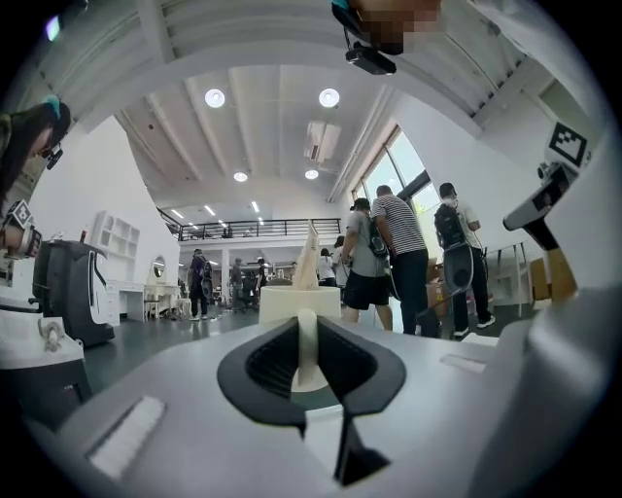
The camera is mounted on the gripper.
The distance between the camera and the spot at (x=193, y=337) comes out to 5.2 ft.
The spot at (x=212, y=167) lies at roughly 19.5 ft from the camera.
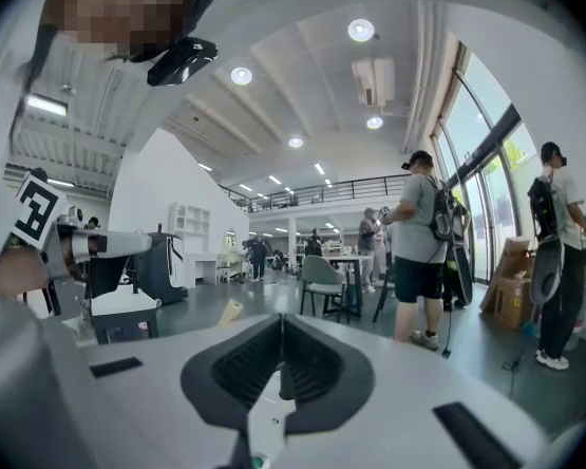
The distance between the camera and the spot at (x=241, y=296) comes out to 9.2 ft.
The spot at (x=394, y=193) lies at roughly 18.6 ft from the camera.
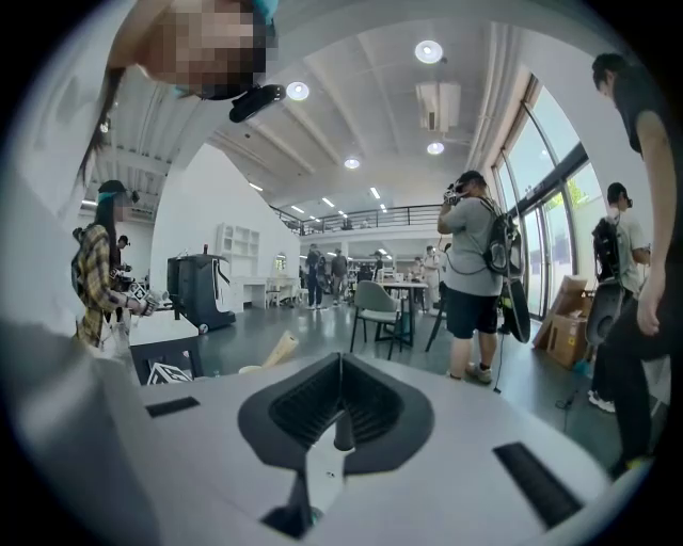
The distance between the camera and the spot at (x=269, y=138) comes out to 15.5 ft.
The spot at (x=351, y=326) lies at roughly 8.9 ft from the camera.
